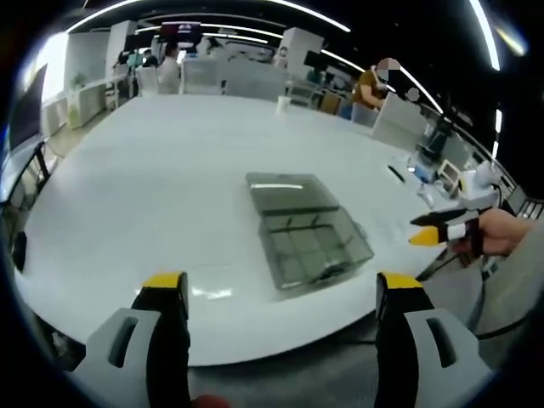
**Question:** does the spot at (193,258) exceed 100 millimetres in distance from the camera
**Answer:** yes

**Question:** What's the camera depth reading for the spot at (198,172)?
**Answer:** approx. 366 millimetres

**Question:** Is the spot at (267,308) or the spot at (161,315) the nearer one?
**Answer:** the spot at (161,315)

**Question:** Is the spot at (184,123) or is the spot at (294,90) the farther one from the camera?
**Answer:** the spot at (294,90)

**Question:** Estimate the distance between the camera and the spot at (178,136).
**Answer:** approx. 463 millimetres

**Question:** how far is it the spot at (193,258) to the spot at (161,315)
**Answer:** approx. 189 millimetres

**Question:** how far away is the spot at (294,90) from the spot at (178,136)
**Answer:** approx. 2677 millimetres

